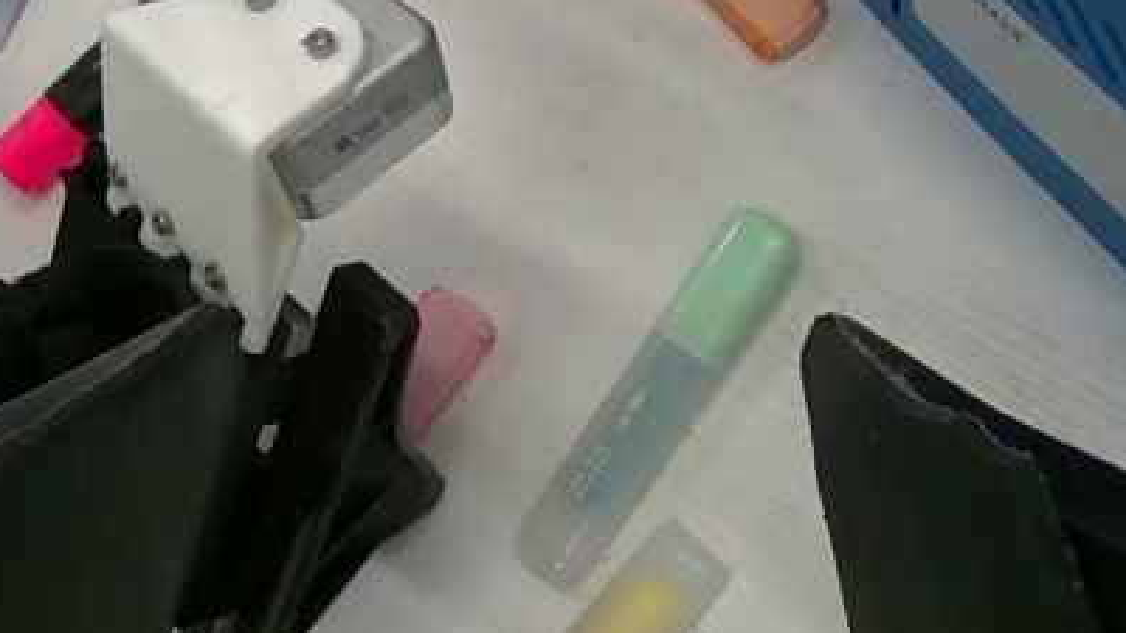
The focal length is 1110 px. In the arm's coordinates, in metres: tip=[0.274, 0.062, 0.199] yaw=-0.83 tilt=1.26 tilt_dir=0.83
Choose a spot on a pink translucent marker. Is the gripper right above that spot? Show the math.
Pink translucent marker: pixel (457, 339)
Where the gripper would land: (717, 492)
Error right in the image: about -0.077 m
Error up in the image: about 0.048 m
Image right, in the arm's axes = (cos(yaw), sin(yaw)) = (cos(-0.83), sin(-0.83)) = (0.675, -0.738)
Image up, in the arm's axes = (-sin(yaw), cos(yaw)) = (0.738, 0.675)
Move = error right * image right + error up * image up = -0.077 * (0.675, -0.738) + 0.048 * (0.738, 0.675) = (-0.017, 0.089) m
Goal = tip + move = (0.274, 0.062) + (-0.017, 0.089) = (0.257, 0.151) m
Length of the move = sqrt((-0.017)^2 + 0.089^2) = 0.091 m
Lined up (within 0.02 m)? 0.091 >= 0.02, so no
